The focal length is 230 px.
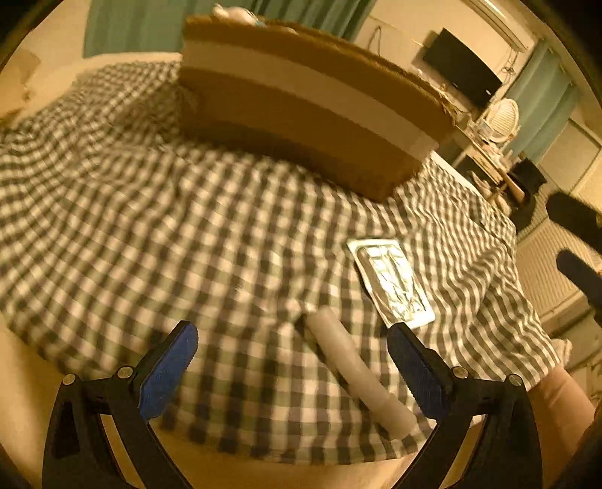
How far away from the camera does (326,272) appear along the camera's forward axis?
181mm

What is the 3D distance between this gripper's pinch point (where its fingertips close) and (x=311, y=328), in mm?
24

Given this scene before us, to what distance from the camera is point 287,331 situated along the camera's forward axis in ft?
0.483

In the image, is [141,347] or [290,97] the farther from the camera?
[290,97]

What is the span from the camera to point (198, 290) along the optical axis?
0.144 metres

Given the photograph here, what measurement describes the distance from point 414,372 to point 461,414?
0.111 ft

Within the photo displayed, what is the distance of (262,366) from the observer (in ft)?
0.425

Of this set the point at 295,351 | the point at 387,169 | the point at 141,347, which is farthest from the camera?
the point at 387,169

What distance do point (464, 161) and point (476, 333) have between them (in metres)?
1.889

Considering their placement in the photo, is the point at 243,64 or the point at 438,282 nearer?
the point at 243,64

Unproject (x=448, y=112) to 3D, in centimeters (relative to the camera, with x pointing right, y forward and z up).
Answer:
(14.0, 14.3, 13.1)

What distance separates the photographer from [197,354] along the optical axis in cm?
12.0

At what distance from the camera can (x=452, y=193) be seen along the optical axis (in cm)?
35.0

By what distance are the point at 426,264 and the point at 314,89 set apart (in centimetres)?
21.6

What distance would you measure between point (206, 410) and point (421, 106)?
275 millimetres

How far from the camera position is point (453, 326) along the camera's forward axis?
19.3 cm

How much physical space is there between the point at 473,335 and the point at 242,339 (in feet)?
0.809

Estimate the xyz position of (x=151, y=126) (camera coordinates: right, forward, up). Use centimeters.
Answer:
(-16.9, 20.4, 15.5)

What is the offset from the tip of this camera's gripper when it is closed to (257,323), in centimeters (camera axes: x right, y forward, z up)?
(-2.3, 1.6, -0.9)

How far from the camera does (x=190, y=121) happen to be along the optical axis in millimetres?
202

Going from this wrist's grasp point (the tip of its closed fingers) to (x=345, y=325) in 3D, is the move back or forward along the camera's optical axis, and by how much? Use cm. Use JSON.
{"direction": "forward", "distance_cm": 3.1}

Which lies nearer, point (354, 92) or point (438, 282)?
point (354, 92)

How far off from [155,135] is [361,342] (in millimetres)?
290

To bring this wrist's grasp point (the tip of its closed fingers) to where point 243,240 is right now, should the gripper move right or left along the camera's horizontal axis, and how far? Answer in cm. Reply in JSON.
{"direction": "left", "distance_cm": 3.8}

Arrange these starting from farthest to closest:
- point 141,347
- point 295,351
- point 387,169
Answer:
point 387,169
point 295,351
point 141,347

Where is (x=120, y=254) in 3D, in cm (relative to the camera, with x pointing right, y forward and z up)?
(-12.1, 13.0, 0.1)

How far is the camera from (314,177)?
0.234m
